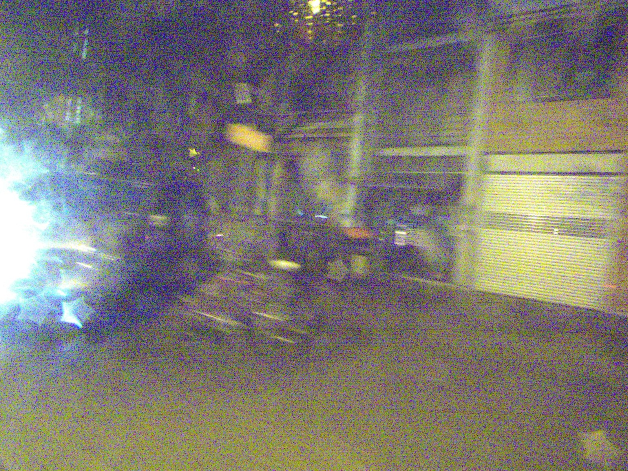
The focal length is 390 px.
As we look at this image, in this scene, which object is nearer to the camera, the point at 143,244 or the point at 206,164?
the point at 143,244

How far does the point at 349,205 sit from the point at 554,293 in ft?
20.9

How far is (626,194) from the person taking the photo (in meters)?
8.76

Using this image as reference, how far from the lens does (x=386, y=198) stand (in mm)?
12450

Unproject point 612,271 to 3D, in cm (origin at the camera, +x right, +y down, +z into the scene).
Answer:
(711, 83, 889)

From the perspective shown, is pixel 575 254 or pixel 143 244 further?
pixel 575 254

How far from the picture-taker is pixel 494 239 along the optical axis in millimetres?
10470

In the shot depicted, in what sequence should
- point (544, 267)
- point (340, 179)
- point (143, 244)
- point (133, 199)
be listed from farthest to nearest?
point (340, 179) > point (544, 267) > point (133, 199) > point (143, 244)

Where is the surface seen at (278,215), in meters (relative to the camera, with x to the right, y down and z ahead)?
(-1.29, -0.70, 14.40)

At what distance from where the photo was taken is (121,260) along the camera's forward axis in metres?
4.65

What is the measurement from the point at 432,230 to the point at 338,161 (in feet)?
12.8

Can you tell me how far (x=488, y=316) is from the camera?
7.62 metres

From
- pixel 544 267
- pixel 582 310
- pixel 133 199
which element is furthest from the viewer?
pixel 544 267

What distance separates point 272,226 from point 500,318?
8980mm

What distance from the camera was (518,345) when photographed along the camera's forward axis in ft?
18.8

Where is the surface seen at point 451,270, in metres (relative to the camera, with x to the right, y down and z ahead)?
(4.63, 1.13, 12.83)

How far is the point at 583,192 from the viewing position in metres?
9.38

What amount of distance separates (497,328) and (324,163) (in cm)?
867

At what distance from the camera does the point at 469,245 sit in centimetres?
1064

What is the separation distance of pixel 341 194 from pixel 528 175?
560 centimetres

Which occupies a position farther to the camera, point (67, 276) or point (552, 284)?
point (552, 284)

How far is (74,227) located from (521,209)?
1002 cm

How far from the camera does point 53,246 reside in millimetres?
4226
